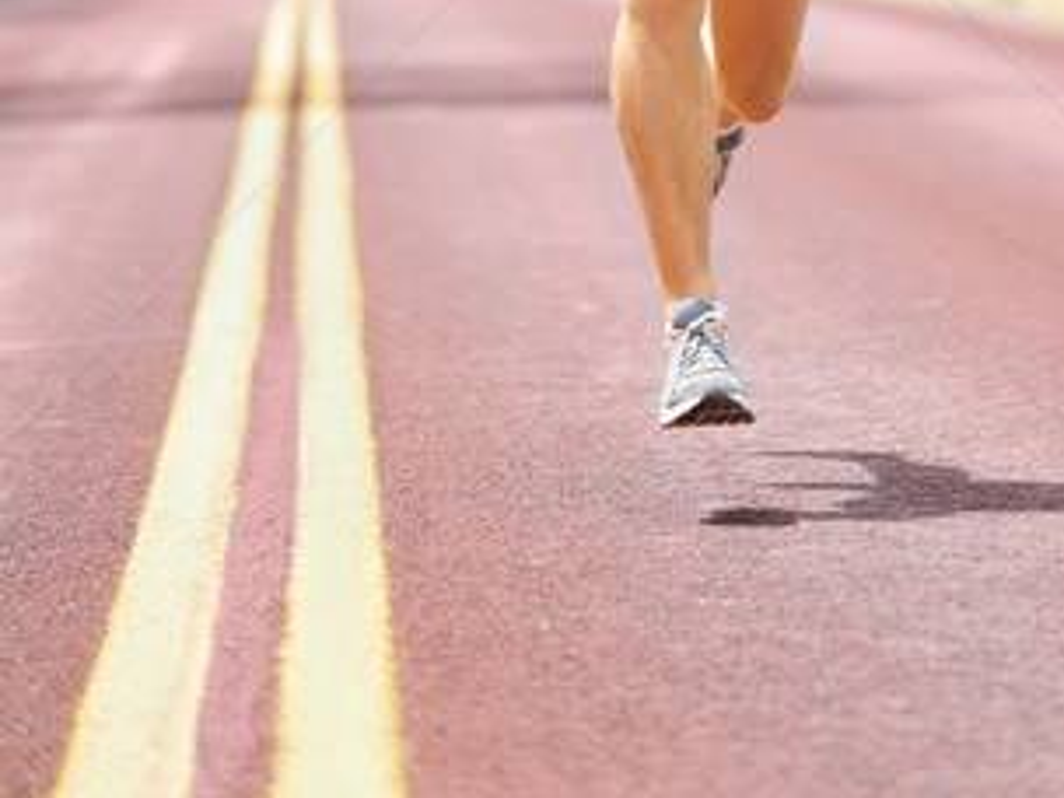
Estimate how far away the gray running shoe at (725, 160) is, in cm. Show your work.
Edge pixels: (742, 126), (712, 197)
Actual size across the line of sight ≈ 16.7 cm
Size in pixels = √((742 − 712)² + (197 − 126)²) = 77 px
Focal length ≈ 5130 px
Depth = focal length × actual size / size in pixels = 5130 × 16.7 / 77 = 1112.6 cm
